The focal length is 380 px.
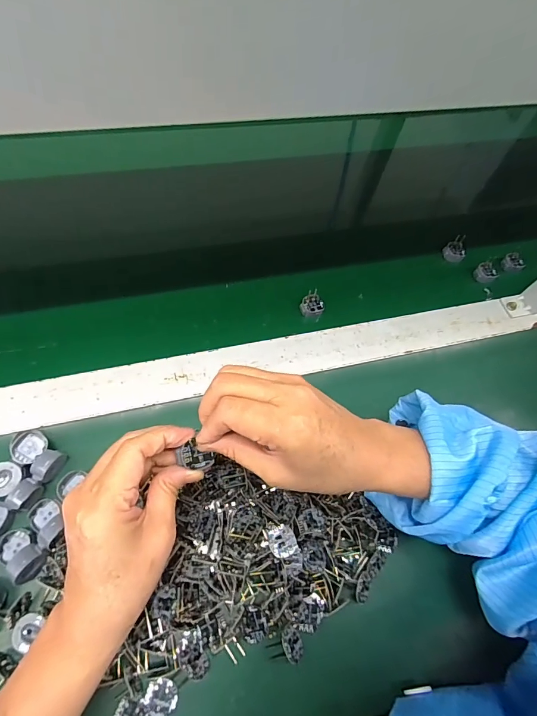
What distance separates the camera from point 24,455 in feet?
1.076

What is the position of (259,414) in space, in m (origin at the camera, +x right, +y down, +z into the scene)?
(-0.005, 0.034, 0.226)

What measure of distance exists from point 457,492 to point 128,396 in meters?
0.302

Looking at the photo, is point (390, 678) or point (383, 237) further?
point (383, 237)

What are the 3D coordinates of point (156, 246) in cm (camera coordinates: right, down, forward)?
(-20.9, -20.6, 70.4)

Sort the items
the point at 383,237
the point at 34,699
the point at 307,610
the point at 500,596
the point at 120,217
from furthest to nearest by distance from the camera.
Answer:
the point at 383,237 > the point at 120,217 > the point at 307,610 > the point at 500,596 > the point at 34,699

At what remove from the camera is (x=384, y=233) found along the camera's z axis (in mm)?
741

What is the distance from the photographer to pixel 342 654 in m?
0.306

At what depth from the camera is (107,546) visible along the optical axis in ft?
0.687

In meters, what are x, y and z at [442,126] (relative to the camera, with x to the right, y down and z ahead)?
(0.435, -0.581, 0.969)

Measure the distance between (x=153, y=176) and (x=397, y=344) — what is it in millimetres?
488

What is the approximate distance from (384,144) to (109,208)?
51.9cm

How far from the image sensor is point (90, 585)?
8.38 inches

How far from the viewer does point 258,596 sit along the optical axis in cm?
31.0

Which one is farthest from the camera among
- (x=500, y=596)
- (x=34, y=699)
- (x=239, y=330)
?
(x=239, y=330)

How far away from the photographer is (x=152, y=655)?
287 millimetres

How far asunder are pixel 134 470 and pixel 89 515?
3.3 cm

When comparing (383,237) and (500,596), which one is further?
(383,237)

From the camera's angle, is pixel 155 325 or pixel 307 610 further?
pixel 155 325

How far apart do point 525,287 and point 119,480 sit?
51.4 centimetres

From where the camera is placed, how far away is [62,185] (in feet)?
2.032

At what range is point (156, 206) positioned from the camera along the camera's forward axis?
665 millimetres

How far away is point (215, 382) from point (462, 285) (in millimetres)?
417
